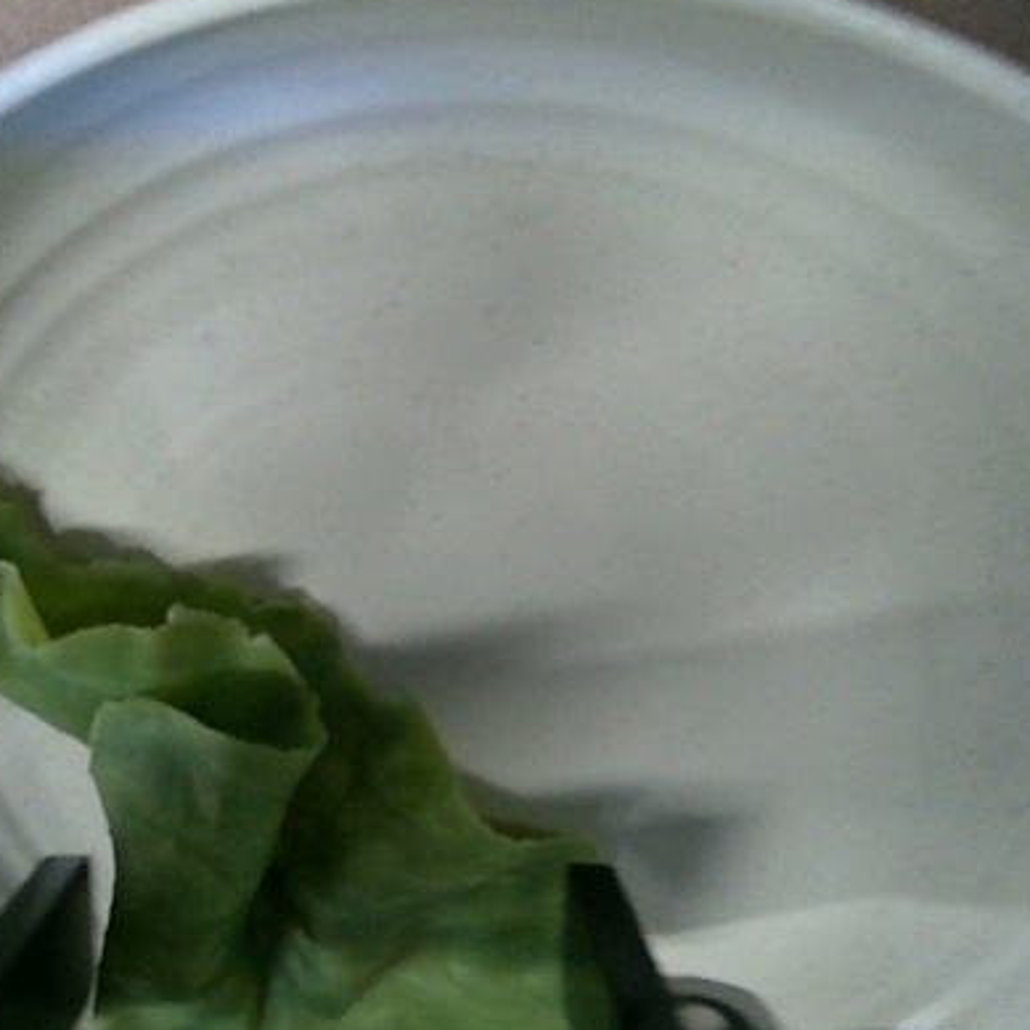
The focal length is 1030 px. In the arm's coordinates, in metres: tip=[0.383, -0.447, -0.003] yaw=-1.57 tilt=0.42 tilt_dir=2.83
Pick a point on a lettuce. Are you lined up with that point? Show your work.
Lettuce: pixel (334, 981)
Going straight down, the gripper lands at: (328, 931)
Gap right in the image ≈ 0.004 m
Gap up in the image ≈ 0.006 m (as if seen from straight overhead; perspective puts the point's pixel below the landing spot)
Image right, in the arm's axes = (cos(yaw), sin(yaw)) = (cos(-1.57), sin(-1.57)) = (0.001, -1.000)
Image up, in the arm's axes = (-sin(yaw), cos(yaw)) = (1.000, 0.001)
Move = gap right * image right + gap up * image up = 0.004 * (0.001, -1.000) + 0.006 * (1.000, 0.001) = (0.006, -0.004) m
New position = tip + move = (0.383, -0.447) + (0.006, -0.004) = (0.389, -0.451) m
Length of the move = sqrt(0.006^2 + (-0.004)^2) = 0.007 m
Lined up (within 0.02 m)? 0.007 < 0.02, so yes
